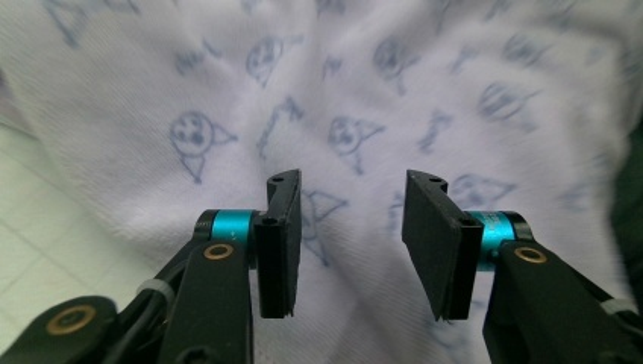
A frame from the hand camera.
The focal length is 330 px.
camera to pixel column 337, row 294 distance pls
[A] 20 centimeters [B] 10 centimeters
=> B
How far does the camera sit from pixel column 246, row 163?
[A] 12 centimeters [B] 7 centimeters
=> A
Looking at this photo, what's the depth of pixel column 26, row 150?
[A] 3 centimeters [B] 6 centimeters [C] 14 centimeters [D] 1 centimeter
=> C
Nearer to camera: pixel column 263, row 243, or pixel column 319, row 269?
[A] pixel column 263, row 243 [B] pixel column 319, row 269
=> A
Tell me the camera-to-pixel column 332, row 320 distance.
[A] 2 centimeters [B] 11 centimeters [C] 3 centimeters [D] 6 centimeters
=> B
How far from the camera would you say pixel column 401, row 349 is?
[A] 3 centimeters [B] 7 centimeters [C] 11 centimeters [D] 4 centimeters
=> C
